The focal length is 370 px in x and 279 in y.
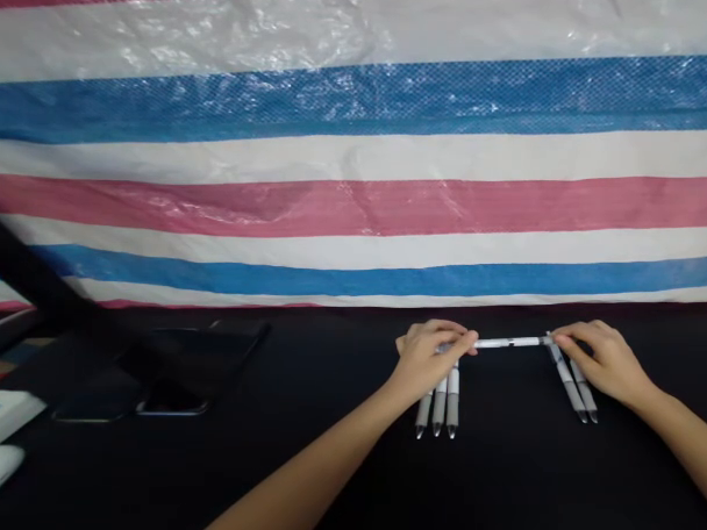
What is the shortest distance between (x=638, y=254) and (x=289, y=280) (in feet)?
1.348

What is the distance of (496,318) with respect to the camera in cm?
49.8

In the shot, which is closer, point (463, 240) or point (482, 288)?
point (463, 240)

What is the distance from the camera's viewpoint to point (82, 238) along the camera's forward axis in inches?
20.98

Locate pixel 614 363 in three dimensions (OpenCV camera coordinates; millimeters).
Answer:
(256, 132, 317)

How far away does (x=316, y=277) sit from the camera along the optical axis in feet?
1.510

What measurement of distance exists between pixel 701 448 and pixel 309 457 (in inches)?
12.35

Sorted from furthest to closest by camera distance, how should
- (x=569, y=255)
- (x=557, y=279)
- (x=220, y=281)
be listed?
1. (x=220, y=281)
2. (x=557, y=279)
3. (x=569, y=255)

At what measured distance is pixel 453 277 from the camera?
42.1 centimetres

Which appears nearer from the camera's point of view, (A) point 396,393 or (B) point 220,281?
(A) point 396,393

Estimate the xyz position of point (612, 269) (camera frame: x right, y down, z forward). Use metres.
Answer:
(0.295, 0.009, 0.364)

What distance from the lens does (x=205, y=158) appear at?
1.327 ft

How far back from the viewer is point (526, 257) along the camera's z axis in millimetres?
367

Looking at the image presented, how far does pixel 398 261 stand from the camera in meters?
0.404

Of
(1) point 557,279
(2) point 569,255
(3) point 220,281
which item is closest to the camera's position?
(2) point 569,255

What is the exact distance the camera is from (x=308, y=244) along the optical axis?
16.43 inches

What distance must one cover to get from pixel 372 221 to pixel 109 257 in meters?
0.361

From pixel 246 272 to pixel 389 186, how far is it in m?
0.232

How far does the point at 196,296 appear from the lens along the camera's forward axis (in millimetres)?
581

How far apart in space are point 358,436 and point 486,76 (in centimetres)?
39.9

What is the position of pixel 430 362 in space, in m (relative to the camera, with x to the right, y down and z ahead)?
(0.081, 0.135, 0.380)

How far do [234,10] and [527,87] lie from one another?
215 mm
